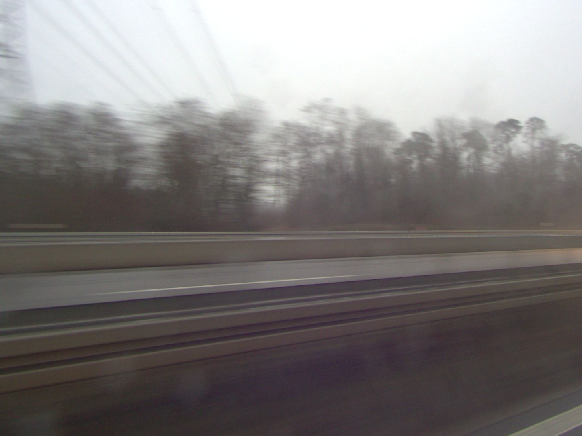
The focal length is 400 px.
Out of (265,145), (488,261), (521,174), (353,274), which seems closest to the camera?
(353,274)

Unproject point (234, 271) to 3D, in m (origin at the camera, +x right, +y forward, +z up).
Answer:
(-0.43, 3.13, -0.41)

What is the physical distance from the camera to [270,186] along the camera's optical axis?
119 ft

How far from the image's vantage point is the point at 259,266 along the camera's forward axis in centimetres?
330

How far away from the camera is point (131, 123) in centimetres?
2605

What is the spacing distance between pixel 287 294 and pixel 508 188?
60192 mm

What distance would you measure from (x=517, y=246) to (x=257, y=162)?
31536mm

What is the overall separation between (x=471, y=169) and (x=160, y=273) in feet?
238

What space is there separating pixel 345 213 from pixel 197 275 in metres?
59.7

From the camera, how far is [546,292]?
4.83m

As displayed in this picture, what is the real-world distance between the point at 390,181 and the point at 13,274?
211 feet

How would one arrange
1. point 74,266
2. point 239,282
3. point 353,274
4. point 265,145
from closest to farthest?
point 74,266 → point 239,282 → point 353,274 → point 265,145

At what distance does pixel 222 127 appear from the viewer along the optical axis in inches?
1286

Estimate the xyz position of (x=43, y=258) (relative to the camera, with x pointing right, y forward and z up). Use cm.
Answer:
(-156, 264, -25)

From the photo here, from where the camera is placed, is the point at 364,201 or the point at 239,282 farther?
the point at 364,201

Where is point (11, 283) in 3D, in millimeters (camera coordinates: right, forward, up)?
(-1695, 2560, -385)

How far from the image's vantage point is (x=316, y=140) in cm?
6741

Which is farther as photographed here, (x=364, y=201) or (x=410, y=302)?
(x=364, y=201)

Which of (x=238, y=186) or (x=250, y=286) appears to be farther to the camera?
(x=238, y=186)

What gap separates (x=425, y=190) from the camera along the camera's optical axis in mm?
57952

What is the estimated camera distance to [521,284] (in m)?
4.52

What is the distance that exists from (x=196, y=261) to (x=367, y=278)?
2.21 m

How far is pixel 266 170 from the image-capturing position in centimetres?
3323
